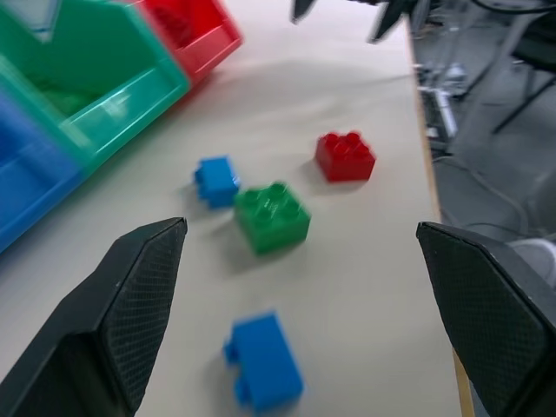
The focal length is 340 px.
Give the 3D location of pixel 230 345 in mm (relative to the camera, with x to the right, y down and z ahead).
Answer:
(-19, 55, 138)

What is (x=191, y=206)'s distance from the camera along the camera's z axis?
21.2cm

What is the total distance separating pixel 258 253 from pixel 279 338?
5.8cm

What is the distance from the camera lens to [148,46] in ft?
0.801

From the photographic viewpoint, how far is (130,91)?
22.0 cm

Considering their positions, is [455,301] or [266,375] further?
[266,375]

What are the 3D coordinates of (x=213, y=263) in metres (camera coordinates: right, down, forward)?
(-0.034, 0.029, 0.182)

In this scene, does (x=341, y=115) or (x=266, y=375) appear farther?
(x=341, y=115)

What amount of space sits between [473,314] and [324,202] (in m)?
0.153

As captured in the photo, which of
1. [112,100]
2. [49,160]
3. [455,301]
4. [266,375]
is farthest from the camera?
[112,100]

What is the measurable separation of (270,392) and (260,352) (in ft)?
0.050

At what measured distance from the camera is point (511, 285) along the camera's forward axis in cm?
6.4

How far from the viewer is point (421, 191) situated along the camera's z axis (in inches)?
9.49

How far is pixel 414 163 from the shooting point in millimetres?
266

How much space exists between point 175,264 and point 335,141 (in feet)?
0.569

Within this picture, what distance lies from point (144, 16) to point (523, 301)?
284mm

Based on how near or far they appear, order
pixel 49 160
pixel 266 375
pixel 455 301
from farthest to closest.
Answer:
pixel 49 160 → pixel 266 375 → pixel 455 301

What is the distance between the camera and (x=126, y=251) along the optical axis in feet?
0.239

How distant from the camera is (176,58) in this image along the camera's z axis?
257 mm

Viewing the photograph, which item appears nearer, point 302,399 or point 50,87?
point 302,399

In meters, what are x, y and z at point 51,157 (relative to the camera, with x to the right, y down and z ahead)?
(-0.110, -0.025, 0.165)

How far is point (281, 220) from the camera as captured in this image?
7.26 inches

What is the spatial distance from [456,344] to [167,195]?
0.596 feet
